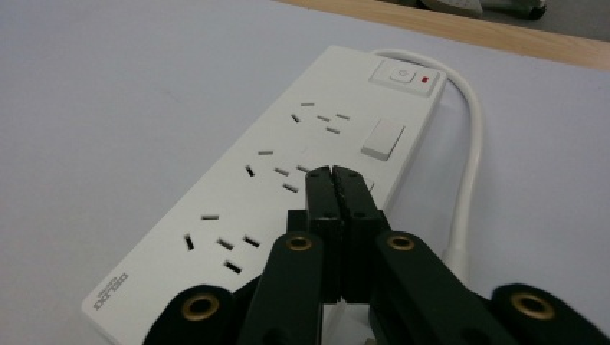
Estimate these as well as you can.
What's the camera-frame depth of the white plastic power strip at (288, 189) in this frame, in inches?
5.8 inches.

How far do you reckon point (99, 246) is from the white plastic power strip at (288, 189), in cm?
10.2 centimeters.

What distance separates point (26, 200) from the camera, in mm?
180 millimeters.

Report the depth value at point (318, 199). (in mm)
86 millimeters.

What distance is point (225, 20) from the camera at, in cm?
31.6 centimeters.

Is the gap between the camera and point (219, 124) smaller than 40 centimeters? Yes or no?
Yes.

